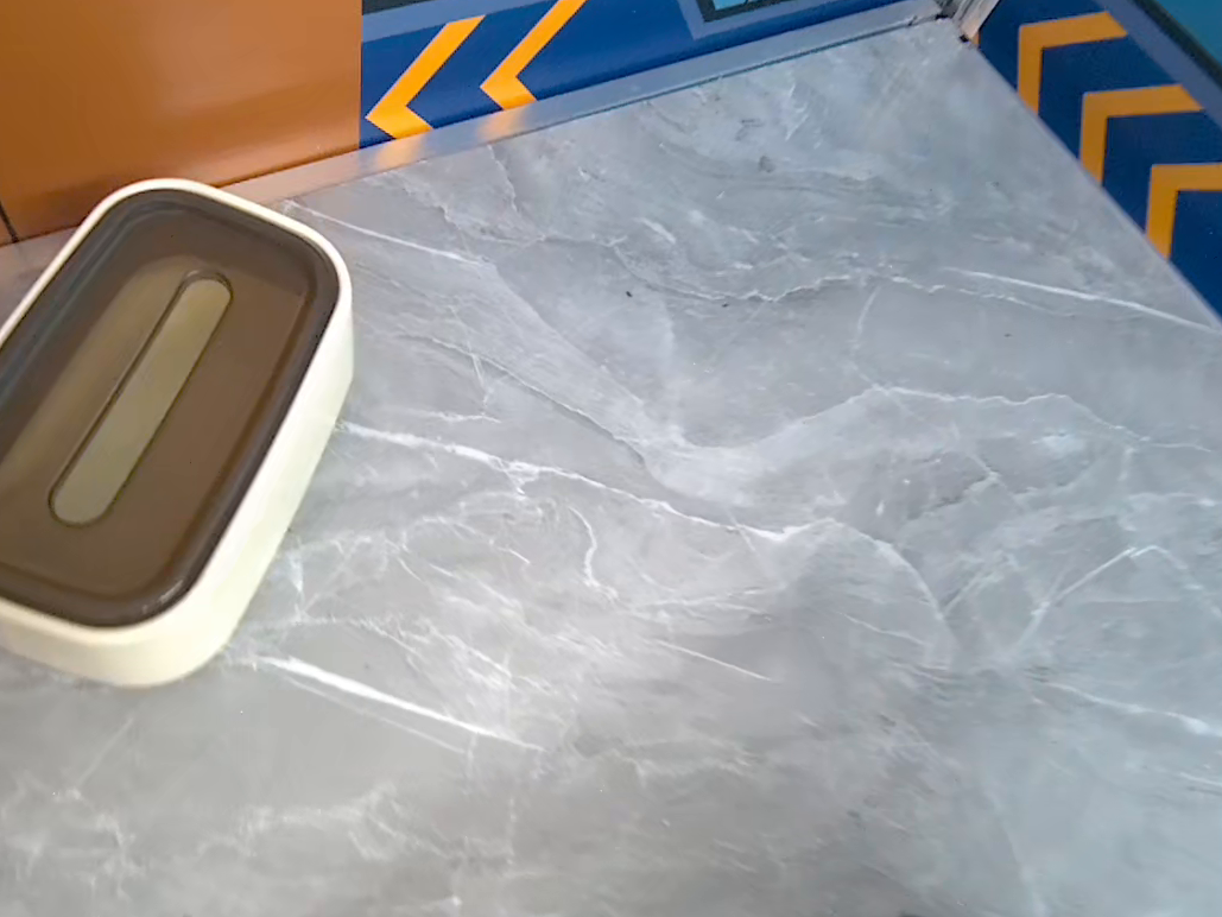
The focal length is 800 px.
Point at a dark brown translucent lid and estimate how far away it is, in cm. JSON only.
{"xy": [101, 447], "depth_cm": 31.1}
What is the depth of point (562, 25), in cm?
52.8
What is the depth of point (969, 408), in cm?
51.5
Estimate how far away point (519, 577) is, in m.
0.40
